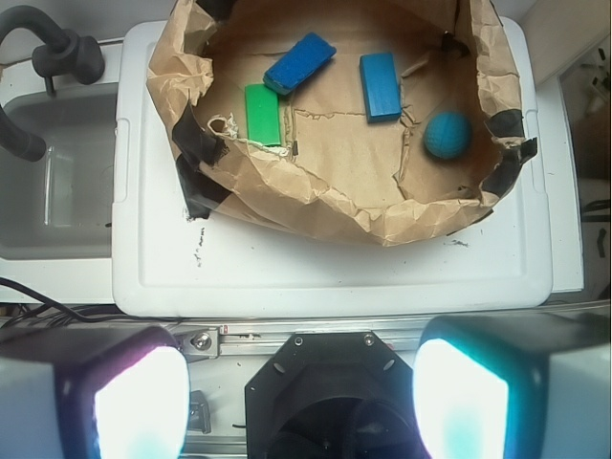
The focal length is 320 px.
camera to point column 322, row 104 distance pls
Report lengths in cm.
Approximately 28.7 centimeters
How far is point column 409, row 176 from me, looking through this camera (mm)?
Approximately 279 millimeters
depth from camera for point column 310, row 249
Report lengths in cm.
Approximately 27.8 centimeters
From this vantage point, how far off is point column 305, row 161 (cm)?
Approximately 28.2 centimeters
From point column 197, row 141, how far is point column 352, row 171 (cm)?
Approximately 14.6 centimeters
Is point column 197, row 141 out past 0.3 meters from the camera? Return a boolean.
False
